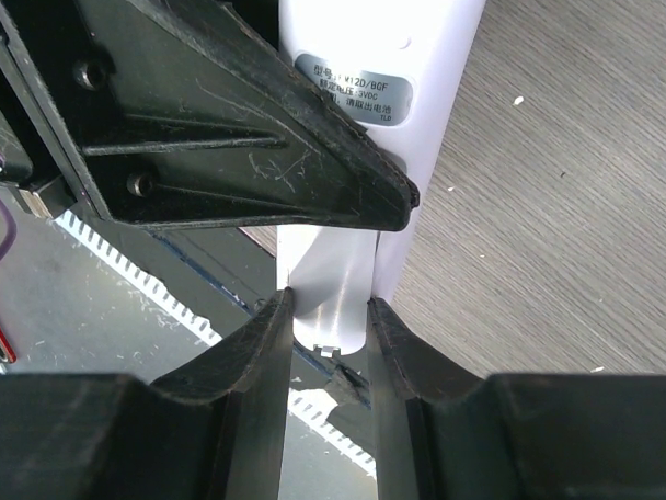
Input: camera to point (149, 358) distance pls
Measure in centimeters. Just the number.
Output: 43.6
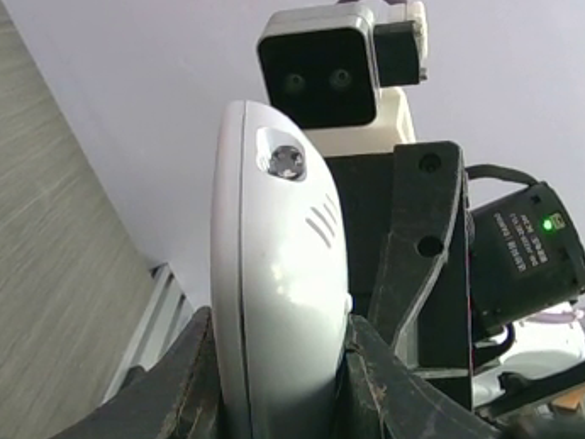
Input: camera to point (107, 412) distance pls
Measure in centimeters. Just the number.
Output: 8.8
